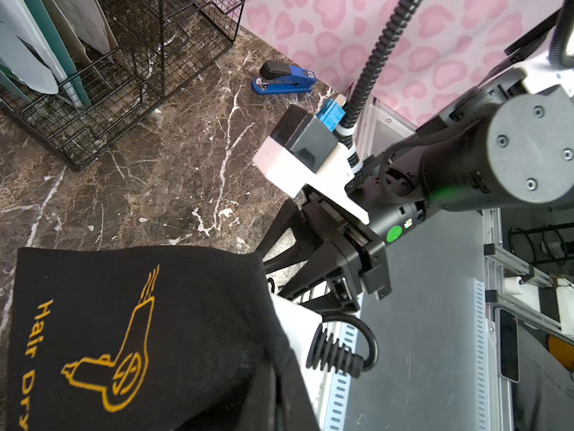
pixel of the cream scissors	can't see any cream scissors
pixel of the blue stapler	(283,78)
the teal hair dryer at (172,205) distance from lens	not in frame
